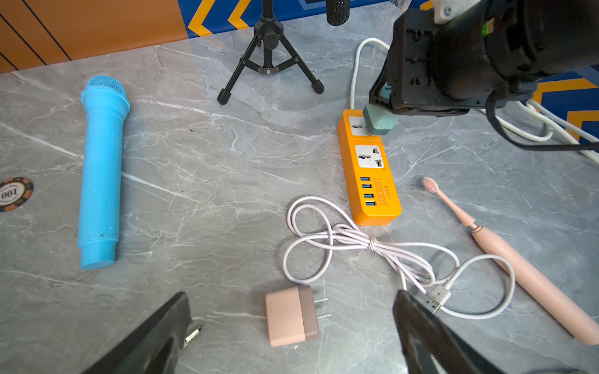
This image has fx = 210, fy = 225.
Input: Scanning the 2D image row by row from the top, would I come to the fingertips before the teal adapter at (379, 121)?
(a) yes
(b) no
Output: (b)
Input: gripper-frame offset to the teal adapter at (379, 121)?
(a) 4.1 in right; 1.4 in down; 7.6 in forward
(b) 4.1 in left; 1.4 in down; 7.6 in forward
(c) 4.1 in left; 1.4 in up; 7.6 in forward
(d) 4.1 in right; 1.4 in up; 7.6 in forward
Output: (d)
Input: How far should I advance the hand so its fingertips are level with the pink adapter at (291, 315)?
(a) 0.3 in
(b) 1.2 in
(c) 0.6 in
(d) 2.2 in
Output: (d)
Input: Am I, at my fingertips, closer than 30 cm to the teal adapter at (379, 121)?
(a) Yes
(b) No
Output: (a)
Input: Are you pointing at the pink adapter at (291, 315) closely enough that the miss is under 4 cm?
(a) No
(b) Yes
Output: (a)
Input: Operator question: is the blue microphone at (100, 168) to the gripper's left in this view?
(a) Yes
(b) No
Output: (a)
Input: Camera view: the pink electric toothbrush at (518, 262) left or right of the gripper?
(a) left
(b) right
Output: (b)
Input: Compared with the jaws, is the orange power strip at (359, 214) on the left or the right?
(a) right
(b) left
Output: (a)
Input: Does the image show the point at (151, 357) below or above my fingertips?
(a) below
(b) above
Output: (a)
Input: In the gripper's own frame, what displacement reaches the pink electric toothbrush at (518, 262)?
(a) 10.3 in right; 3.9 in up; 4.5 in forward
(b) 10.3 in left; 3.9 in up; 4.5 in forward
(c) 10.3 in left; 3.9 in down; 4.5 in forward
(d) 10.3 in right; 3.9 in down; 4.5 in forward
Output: (d)
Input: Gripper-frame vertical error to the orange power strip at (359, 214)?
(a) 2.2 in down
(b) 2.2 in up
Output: (a)
